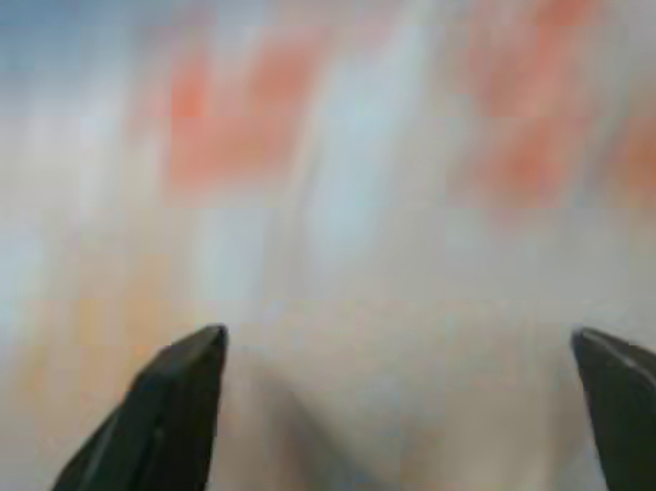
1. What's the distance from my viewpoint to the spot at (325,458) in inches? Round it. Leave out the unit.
5
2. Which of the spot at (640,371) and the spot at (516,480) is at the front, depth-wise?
spot at (640,371)
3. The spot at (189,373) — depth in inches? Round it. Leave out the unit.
3
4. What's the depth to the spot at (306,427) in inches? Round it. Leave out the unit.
5
